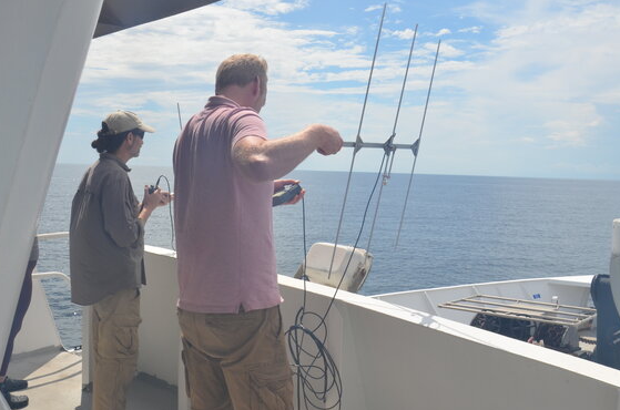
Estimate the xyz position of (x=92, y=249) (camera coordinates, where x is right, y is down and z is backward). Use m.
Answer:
(-0.95, 0.20, -2.80)

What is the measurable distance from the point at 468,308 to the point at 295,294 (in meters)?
3.76

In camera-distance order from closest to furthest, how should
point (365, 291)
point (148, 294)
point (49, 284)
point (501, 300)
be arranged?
point (148, 294) → point (501, 300) → point (49, 284) → point (365, 291)

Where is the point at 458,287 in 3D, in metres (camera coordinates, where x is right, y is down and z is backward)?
(1.94, 1.08, -8.36)

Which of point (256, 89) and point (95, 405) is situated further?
point (95, 405)

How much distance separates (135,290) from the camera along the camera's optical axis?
116 inches

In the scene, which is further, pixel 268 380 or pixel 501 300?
pixel 501 300

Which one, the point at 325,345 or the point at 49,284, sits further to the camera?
the point at 49,284

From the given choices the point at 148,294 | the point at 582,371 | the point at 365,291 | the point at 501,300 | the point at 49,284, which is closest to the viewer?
the point at 582,371

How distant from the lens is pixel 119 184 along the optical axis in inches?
108

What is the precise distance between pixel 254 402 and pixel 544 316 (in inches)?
186

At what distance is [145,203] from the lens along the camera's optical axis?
2980 millimetres

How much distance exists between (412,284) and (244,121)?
33680 millimetres

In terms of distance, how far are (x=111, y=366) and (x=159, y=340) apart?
93 centimetres

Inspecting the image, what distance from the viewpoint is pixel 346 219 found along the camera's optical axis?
236 ft

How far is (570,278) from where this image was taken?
29.8ft

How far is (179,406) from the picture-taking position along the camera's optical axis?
10.3 ft

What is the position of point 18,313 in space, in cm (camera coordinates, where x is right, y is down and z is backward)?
(-151, 56, -334)

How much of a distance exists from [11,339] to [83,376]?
542mm

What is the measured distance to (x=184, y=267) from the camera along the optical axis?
1.95 m

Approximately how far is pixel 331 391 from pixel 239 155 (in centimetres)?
128

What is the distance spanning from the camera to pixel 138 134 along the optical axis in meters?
2.95

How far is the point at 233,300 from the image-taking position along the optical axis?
1850 millimetres
